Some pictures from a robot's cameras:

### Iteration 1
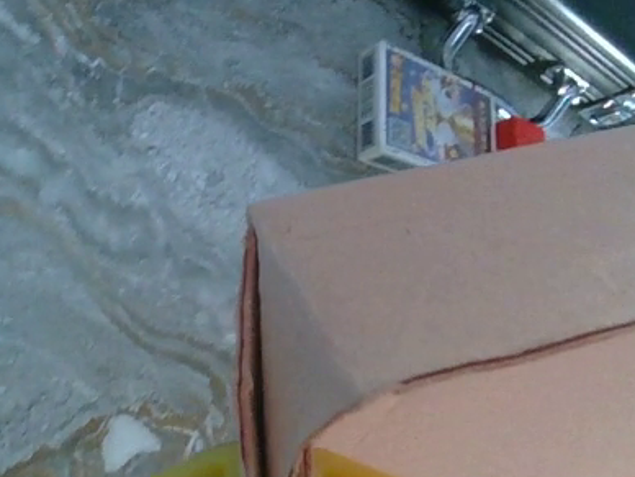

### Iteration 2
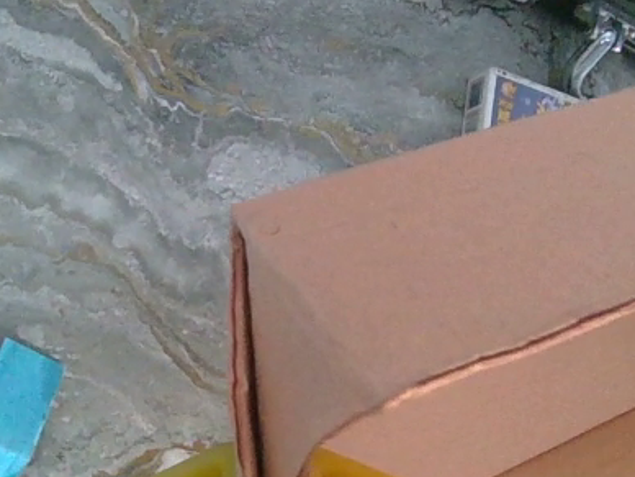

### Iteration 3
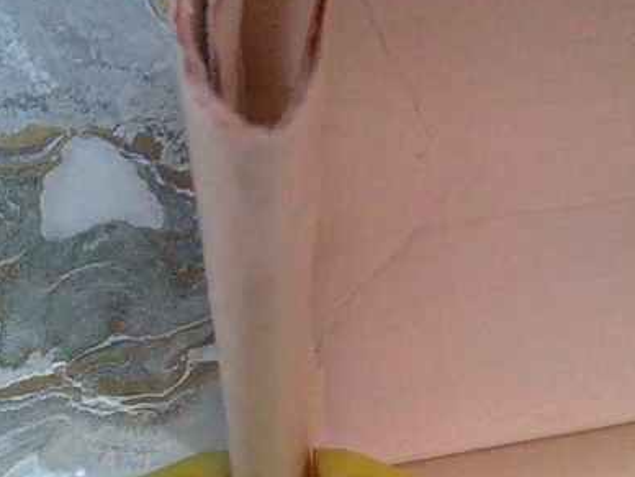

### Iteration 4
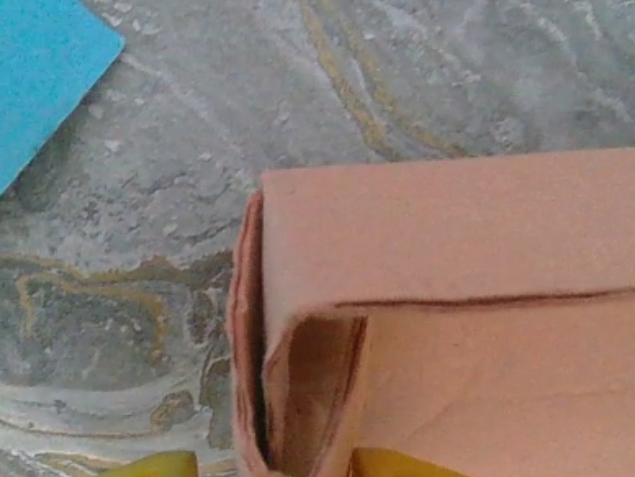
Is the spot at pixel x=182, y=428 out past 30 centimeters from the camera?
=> no
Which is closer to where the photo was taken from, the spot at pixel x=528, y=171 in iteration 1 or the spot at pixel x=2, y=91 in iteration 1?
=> It looks like the spot at pixel x=528, y=171 in iteration 1 is nearer.
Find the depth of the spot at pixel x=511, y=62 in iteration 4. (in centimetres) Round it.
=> Maybe 13 centimeters.
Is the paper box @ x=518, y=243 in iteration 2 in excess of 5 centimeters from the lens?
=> yes
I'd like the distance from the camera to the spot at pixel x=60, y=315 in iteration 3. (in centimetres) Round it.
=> Estimated at 11 centimeters.
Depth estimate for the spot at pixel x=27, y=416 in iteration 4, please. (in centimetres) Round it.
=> Maybe 12 centimeters.
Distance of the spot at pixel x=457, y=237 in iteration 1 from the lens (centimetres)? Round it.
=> The spot at pixel x=457, y=237 in iteration 1 sits about 8 centimeters away.
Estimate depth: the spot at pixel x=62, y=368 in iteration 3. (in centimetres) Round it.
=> 11 centimeters from the camera.
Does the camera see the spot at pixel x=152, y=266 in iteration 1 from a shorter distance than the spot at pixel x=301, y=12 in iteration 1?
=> yes
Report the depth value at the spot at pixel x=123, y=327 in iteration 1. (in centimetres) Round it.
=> Close to 23 centimeters.
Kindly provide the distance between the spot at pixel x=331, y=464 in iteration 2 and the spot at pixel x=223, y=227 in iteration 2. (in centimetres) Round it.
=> I get 18 centimeters.
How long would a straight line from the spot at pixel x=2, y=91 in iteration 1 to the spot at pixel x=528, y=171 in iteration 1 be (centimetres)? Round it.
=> Estimated: 19 centimeters.
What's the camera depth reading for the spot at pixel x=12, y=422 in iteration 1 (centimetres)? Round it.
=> Somewhere near 20 centimeters.
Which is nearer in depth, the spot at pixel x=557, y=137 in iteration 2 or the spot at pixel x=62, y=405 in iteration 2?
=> The spot at pixel x=557, y=137 in iteration 2 sits closer.
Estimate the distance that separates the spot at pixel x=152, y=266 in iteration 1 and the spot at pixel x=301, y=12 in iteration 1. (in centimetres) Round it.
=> Just about 15 centimeters.
